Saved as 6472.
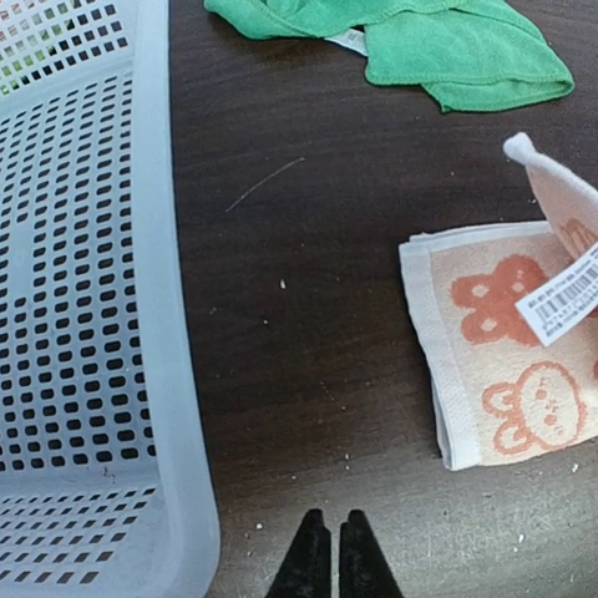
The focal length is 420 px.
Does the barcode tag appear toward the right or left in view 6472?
Right

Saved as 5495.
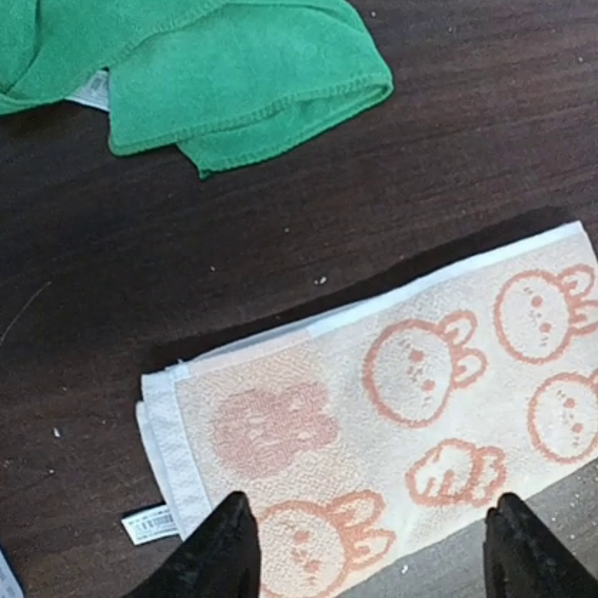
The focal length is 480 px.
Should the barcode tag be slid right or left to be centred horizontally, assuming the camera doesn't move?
Right

